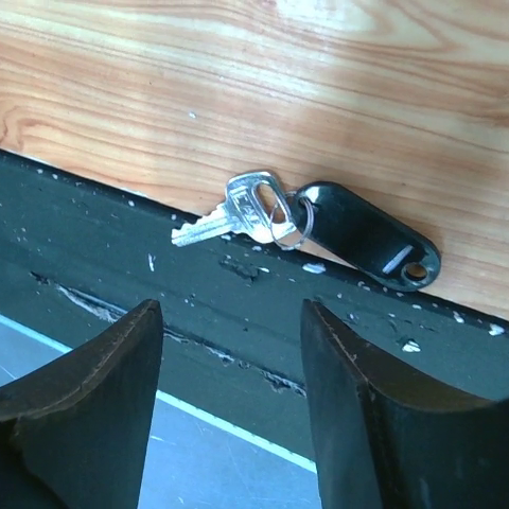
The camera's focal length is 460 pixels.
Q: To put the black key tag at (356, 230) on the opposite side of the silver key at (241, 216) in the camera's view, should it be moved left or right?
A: left
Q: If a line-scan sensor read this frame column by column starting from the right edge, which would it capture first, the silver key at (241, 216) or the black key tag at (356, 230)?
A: the black key tag
